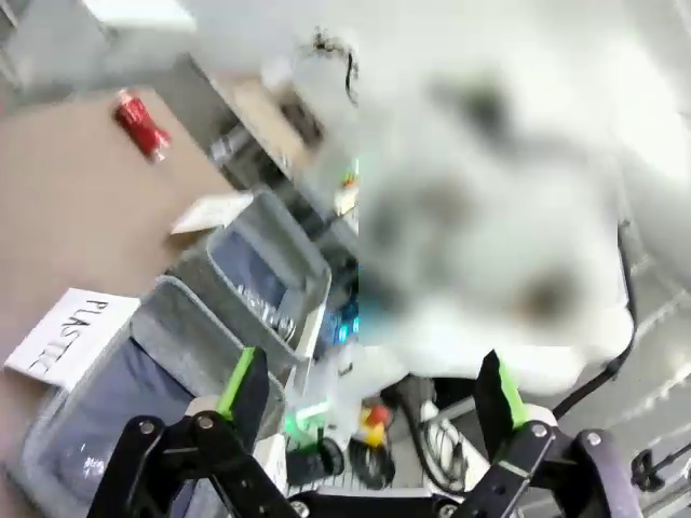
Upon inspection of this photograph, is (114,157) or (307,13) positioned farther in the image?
(307,13)

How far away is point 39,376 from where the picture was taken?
24.1cm

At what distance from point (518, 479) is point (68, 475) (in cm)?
36.9

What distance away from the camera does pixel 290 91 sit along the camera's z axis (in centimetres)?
229.8

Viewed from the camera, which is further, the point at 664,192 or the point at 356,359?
the point at 664,192

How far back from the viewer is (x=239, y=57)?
2.85 m

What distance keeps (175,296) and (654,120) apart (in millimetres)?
2639

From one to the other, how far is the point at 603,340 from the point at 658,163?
2.33 meters

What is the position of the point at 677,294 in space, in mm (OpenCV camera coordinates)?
(2609, 229, 2278)

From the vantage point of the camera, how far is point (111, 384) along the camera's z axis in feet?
1.18

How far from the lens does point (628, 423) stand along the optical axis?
1968mm

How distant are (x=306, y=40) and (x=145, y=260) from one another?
277.4 cm

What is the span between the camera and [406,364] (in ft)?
2.27

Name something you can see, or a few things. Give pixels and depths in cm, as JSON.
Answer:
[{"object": "red can", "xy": [141, 121], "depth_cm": 58.7}]

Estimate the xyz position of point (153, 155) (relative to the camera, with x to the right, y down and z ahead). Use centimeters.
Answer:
(-33.7, -19.2, 61.4)

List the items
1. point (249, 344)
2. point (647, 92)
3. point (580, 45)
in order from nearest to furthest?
point (249, 344), point (647, 92), point (580, 45)

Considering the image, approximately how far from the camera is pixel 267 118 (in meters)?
1.72

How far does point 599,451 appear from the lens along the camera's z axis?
0.08 meters
